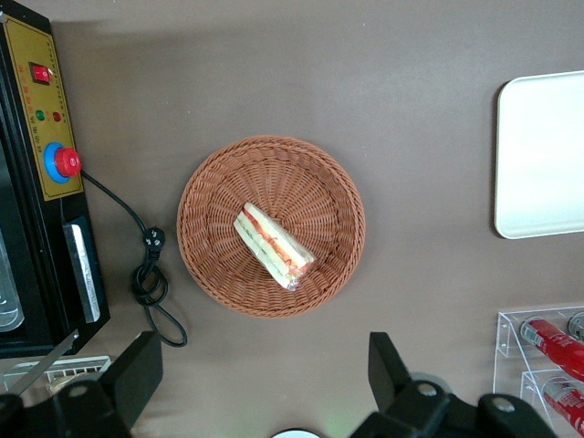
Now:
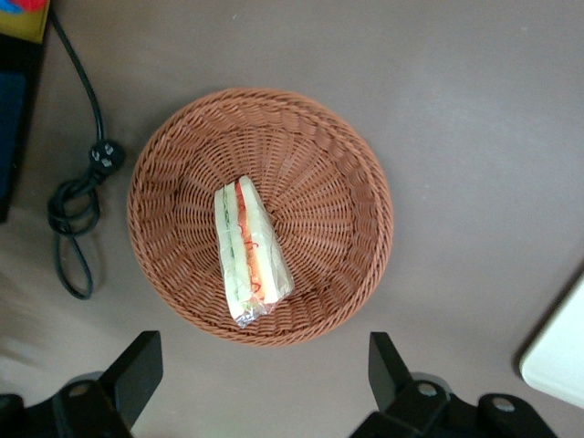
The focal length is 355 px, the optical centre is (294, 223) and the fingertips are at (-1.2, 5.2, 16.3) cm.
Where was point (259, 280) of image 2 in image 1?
[288, 256]
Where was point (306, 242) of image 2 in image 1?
[307, 224]
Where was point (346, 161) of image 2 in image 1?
[302, 159]
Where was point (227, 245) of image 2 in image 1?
[258, 249]
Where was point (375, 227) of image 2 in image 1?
[343, 189]
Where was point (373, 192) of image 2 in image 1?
[329, 168]
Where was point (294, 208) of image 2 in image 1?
[287, 206]
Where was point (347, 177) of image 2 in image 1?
[309, 169]
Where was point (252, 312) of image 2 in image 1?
[294, 278]
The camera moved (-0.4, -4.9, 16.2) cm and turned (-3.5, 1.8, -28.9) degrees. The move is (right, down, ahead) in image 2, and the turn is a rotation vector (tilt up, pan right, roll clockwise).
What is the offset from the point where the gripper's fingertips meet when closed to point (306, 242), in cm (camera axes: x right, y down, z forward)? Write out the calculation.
In image 1: (307, 224)
Lens distortion: small
Corrected for the turn = (307, 224) rotated by (3.5, -1.8, 28.9) degrees = (300, 207)
Shift in y = 207 - 242 = -35 px
Pixels from centre = 207 - 223 = -16 px
Depth = (focal length * move down - pixels from centre * move ahead) / shift = (355 * (-4.9) - (-16) * 16.2) / (-35) = (-1739.5 - (-259.2)) / (-35) = -1480.3 / (-35) = 42.3 cm
Right of the camera = (x - centre x) * depth / focal length = (306 - 294) * 42.3 / 355 = 1.4 cm
Down from the camera = (y - centre y) * depth / focal length = (242 - 223) * 42.3 / 355 = 2.3 cm
Offset = (right, down, depth) - fingertips = (1.4, 2.3, 42.3) - (-1.2, 5.2, 16.3) = (2.6, -2.9, 26.0) cm
Would closing now pinch that exact spot? no
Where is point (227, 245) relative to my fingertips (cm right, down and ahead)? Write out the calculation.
In image 1: (258, 249)
Lens distortion: small
Corrected for the turn = (258, 249) rotated by (3.5, -1.8, 28.9) degrees = (244, 205)
Shift in y = 205 - 245 = -40 px
Pixels from centre = 205 - 223 = -18 px
Depth = (focal length * move down - pixels from centre * move ahead) / shift = (355 * (-4.9) - (-18) * 16.2) / (-40) = (-1739.5 - (-291.6)) / (-40) = -1447.9 / (-40) = 36.2 cm
Right of the camera = (x - centre x) * depth / focal length = (227 - 294) * 36.2 / 355 = -6.8 cm
Down from the camera = (y - centre y) * depth / focal length = (245 - 223) * 36.2 / 355 = 2.2 cm
Offset = (right, down, depth) - fingertips = (-6.8, 2.2, 36.2) - (-1.2, 5.2, 16.3) = (-5.6, -3.0, 19.9) cm
Would closing now pinch that exact spot? no
